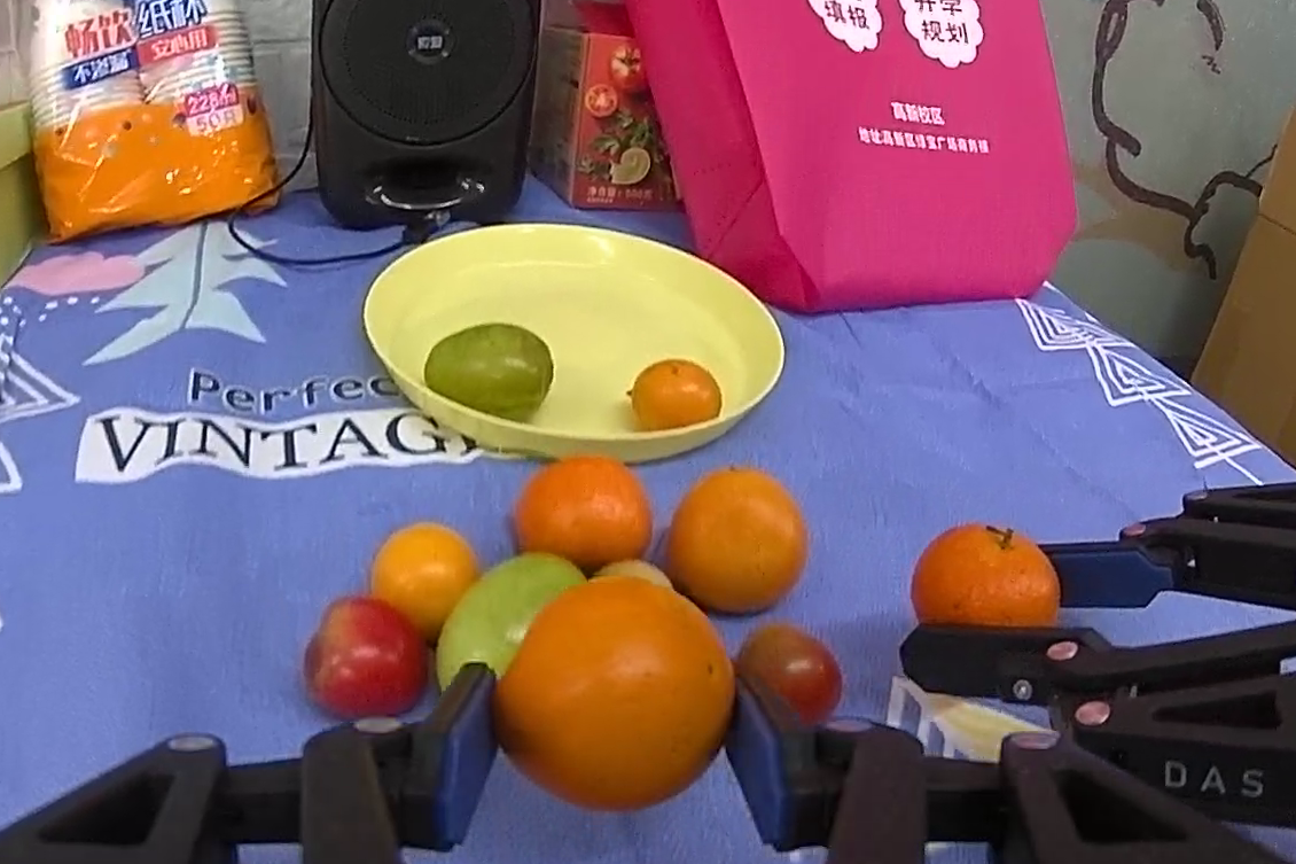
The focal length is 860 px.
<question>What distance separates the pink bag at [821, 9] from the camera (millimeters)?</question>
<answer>~430 millimeters</answer>
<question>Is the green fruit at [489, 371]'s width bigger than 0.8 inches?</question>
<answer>Yes</answer>
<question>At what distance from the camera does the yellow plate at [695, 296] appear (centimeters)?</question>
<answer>~42.3 centimeters</answer>
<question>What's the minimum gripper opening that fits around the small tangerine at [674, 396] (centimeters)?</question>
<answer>~3.4 centimeters</answer>
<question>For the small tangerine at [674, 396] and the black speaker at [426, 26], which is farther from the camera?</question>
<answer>The black speaker</answer>
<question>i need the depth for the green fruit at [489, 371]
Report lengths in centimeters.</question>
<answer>~30.7 centimeters</answer>
